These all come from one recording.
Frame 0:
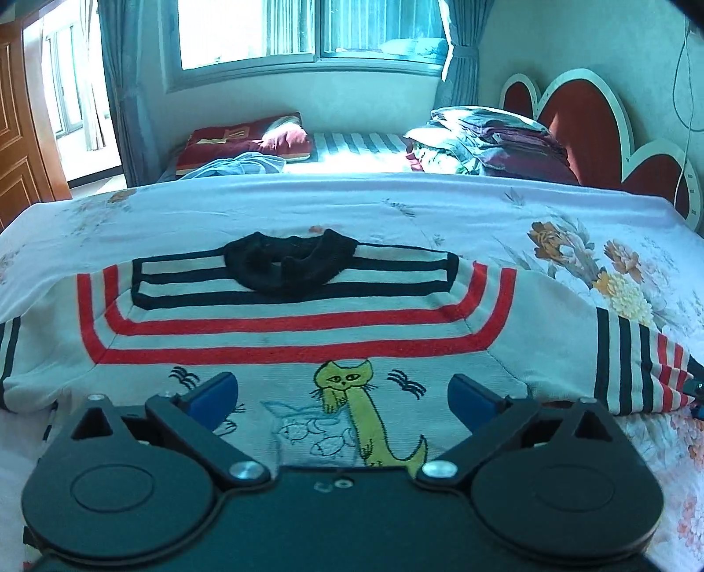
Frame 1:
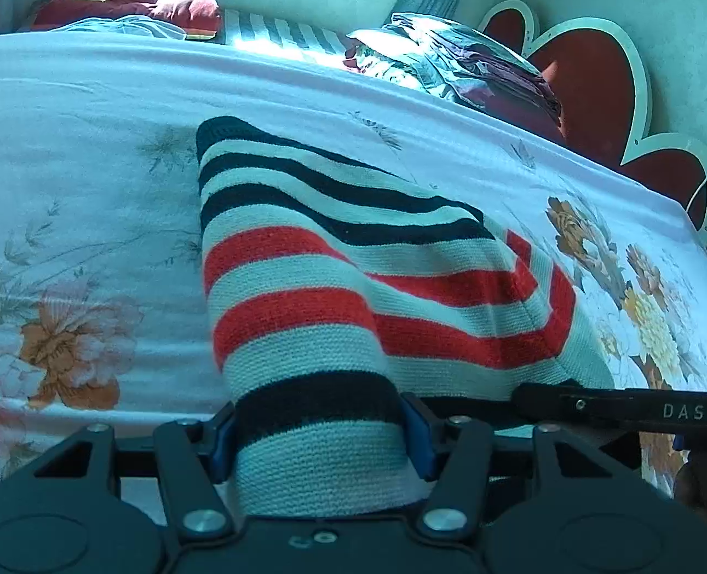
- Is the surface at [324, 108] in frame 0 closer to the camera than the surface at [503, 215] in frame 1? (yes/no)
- No
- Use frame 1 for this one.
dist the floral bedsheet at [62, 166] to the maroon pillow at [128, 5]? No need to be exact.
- Approx. 47 in
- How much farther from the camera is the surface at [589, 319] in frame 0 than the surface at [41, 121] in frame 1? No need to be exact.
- 4 in
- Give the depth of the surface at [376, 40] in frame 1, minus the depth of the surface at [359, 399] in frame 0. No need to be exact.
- 35 in
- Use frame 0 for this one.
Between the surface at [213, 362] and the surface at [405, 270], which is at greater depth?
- The surface at [405, 270]
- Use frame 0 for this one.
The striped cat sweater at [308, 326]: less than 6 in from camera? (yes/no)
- No
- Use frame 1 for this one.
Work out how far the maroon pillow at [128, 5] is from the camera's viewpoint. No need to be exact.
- Approx. 36 in
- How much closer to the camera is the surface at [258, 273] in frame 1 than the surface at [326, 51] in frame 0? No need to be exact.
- 53 in
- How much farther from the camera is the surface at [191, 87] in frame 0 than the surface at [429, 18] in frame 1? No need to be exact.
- 13 in
